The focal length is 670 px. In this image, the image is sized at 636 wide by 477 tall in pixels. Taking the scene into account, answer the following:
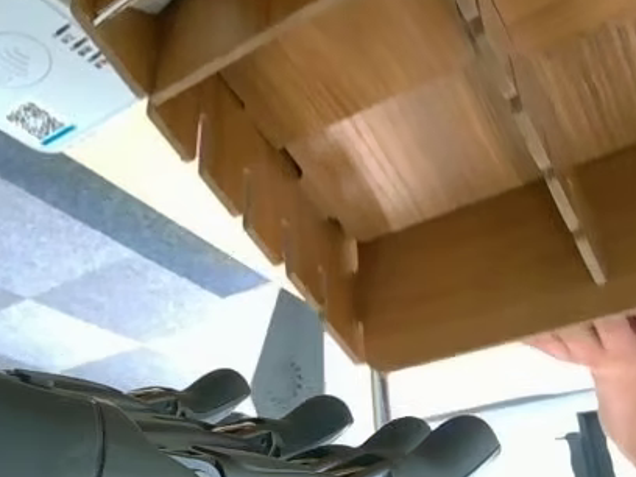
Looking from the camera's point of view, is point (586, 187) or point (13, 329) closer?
point (586, 187)

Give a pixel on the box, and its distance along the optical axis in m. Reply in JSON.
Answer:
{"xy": [624, 133], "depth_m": 0.231}

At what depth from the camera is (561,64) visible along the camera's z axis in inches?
8.55

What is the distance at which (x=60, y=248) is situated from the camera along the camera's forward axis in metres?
1.80

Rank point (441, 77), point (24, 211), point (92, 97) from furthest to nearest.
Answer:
1. point (24, 211)
2. point (92, 97)
3. point (441, 77)

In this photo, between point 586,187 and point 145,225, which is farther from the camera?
point 145,225

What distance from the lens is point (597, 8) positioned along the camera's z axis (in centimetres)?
19.4

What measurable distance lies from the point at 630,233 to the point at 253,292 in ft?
6.19

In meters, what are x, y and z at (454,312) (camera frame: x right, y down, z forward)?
(0.049, 0.027, 0.243)

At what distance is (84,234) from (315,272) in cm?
161.9

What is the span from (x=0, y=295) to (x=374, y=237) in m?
2.00

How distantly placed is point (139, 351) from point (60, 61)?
2284 mm

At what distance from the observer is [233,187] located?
225 mm

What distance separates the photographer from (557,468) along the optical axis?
11.050 feet

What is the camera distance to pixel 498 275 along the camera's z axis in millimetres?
240

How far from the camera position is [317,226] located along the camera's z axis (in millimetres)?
267

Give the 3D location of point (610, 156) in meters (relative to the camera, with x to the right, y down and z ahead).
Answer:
(0.102, -0.029, 0.236)

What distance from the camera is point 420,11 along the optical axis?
0.19 metres
